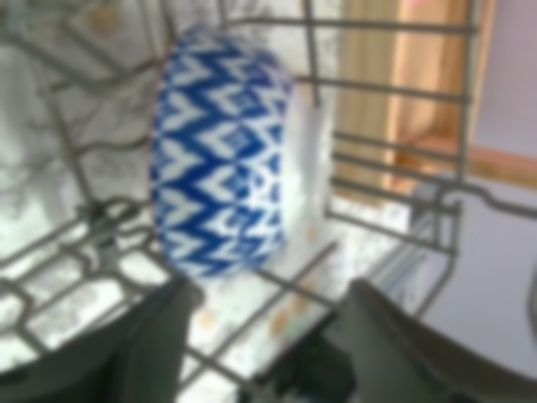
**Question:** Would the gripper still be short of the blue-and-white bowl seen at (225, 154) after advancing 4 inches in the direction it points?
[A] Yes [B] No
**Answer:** B

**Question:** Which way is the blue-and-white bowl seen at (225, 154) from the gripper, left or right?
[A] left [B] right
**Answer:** A

